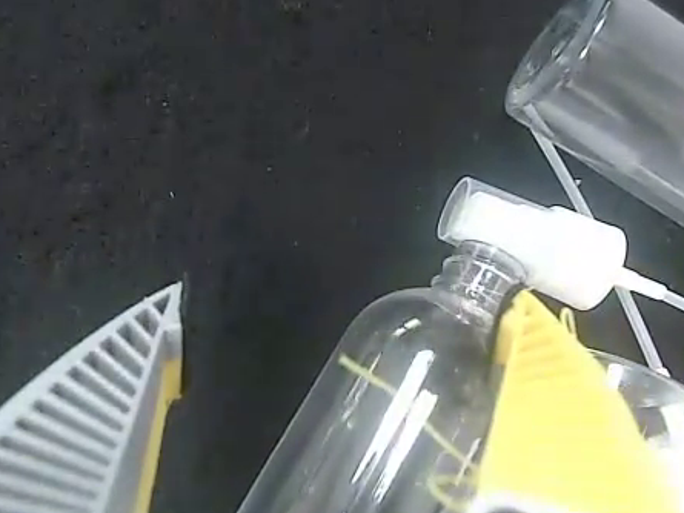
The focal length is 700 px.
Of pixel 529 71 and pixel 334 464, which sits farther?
pixel 529 71

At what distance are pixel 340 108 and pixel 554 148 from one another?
0.062 metres

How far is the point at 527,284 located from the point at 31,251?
12.0cm

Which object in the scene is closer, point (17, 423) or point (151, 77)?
point (17, 423)

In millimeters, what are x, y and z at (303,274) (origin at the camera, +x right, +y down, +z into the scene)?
(-10, 5, 180)

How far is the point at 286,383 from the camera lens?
0.571 feet

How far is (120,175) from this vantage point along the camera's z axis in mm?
172

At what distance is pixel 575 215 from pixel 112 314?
0.115 meters

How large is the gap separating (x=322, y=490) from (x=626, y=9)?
127 millimetres

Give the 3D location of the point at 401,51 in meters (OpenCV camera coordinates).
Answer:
(0.017, -0.058, 0.198)

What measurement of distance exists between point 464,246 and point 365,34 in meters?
0.070

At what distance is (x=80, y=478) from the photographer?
0.090m

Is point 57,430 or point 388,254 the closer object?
point 57,430

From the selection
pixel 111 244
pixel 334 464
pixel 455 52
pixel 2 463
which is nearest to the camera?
pixel 2 463

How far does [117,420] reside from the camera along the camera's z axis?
0.101m

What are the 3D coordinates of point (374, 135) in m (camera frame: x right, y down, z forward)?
(0.009, -0.033, 0.191)

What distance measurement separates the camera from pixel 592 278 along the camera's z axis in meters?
0.176

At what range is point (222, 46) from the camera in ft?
0.607

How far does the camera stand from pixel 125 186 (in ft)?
0.565

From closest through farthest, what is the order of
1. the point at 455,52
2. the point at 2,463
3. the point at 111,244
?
the point at 2,463
the point at 111,244
the point at 455,52

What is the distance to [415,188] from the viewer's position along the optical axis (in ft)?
0.629

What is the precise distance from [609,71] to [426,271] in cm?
6.5

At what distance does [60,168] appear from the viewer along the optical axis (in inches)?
6.65
